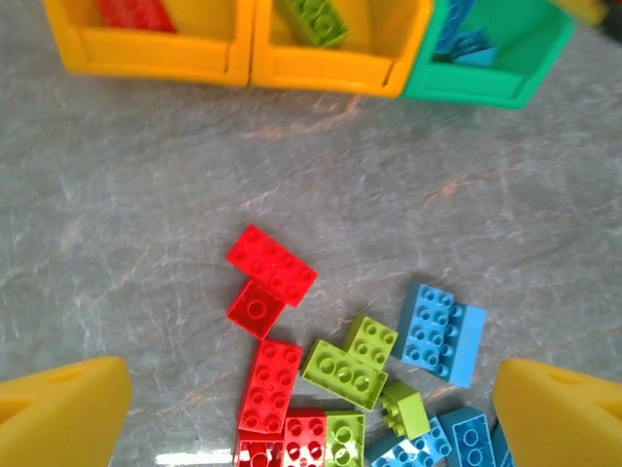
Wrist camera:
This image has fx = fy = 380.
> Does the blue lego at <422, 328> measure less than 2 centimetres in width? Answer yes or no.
no
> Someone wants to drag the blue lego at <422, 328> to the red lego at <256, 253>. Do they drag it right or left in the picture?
left
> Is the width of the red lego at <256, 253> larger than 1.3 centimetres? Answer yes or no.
yes
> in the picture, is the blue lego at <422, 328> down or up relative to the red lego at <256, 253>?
down
